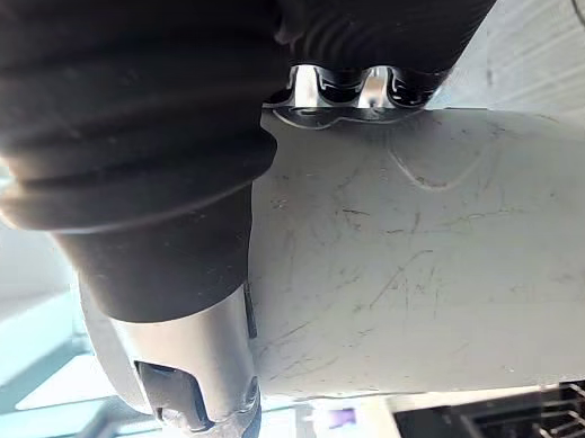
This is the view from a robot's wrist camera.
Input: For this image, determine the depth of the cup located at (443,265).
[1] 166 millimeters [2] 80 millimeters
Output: [2] 80 millimeters
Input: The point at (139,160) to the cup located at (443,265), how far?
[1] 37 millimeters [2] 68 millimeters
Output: [2] 68 millimeters
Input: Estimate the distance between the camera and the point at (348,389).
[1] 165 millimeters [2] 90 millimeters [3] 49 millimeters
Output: [2] 90 millimeters
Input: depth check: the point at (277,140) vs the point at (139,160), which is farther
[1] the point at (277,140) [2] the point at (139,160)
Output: [1] the point at (277,140)
